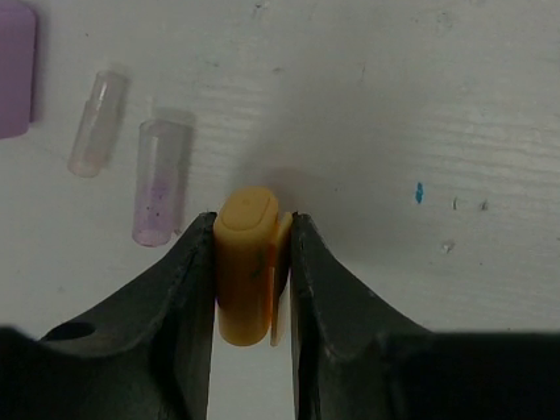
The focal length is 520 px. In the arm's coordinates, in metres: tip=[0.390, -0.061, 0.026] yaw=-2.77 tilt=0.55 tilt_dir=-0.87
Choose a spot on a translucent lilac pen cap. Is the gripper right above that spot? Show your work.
Translucent lilac pen cap: pixel (165, 140)
Spot straight below the gripper: (262, 221)
Offset right in the image: about -0.033 m
Offset up in the image: about 0.019 m
Image right, in the arm's axes = (cos(yaw), sin(yaw)) = (cos(-2.77), sin(-2.77)) = (-0.932, -0.363)
Image up, in the arm's axes = (-sin(yaw), cos(yaw)) = (0.363, -0.932)
Move = offset right * image right + offset up * image up = -0.033 * (-0.932, -0.363) + 0.019 * (0.363, -0.932) = (0.038, -0.006) m
Goal = tip + move = (0.390, -0.061) + (0.038, -0.006) = (0.428, -0.067) m
Length of the move = sqrt(0.038^2 + (-0.006)^2) = 0.038 m
Lined up (within 0.02 m)? 0.038 >= 0.02, so no
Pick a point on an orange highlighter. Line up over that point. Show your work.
Orange highlighter: pixel (249, 232)
Spot straight below the gripper: (262, 221)
Offset right in the image: about 0.003 m
Offset up in the image: about 0.010 m, after correcting for the viewing angle (in raw pixels, the point is below the landing spot)
Image right, in the arm's axes = (cos(yaw), sin(yaw)) = (cos(-2.77), sin(-2.77)) = (-0.932, -0.363)
Image up, in the arm's axes = (-sin(yaw), cos(yaw)) = (0.363, -0.932)
Move = offset right * image right + offset up * image up = 0.003 * (-0.932, -0.363) + 0.010 * (0.363, -0.932) = (0.001, -0.010) m
Goal = tip + move = (0.390, -0.061) + (0.001, -0.010) = (0.391, -0.071) m
Length of the move = sqrt(0.001^2 + (-0.010)^2) = 0.010 m
Lined up before moving (within 0.02 m)? 0.010 < 0.02, so yes
